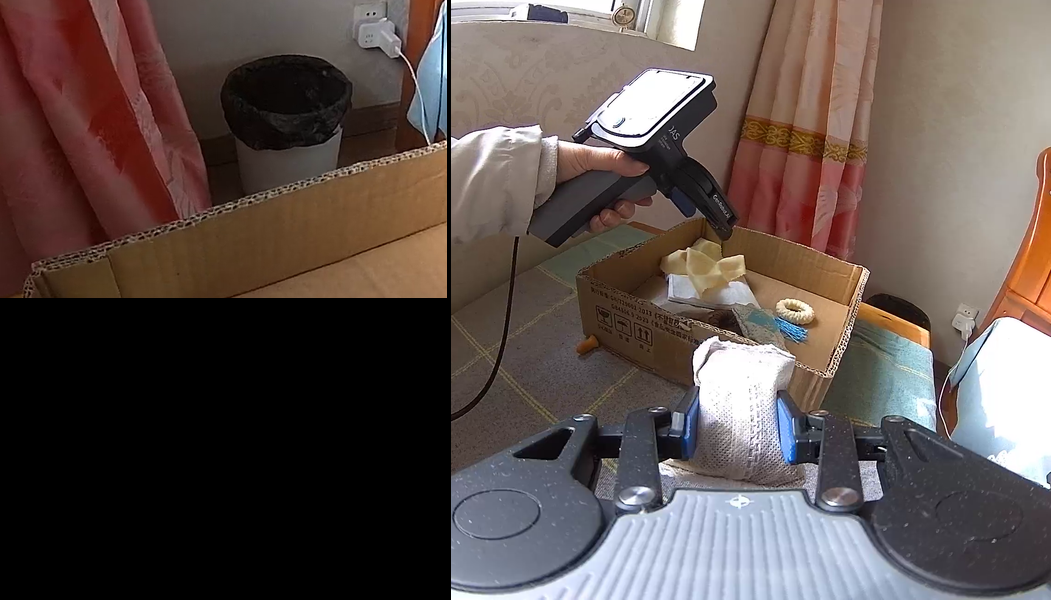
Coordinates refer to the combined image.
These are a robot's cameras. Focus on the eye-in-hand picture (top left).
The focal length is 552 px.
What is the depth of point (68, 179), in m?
0.700
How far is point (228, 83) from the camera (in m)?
1.052
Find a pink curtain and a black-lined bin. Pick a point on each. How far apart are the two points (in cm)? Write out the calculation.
Pink curtain: pixel (2, 18), depth ~ 57.0 cm
Black-lined bin: pixel (287, 122), depth ~ 94.3 cm
Gap in the image plane ~ 39.6 cm
Depth gap = 94.3 - 57.0 = 37.3 cm
Distance = sqrt(gap in the image plane**2 + depth gap**2) = sqrt(39.6**2 + 37.3**2) = 54.4 cm
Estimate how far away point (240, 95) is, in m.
1.063
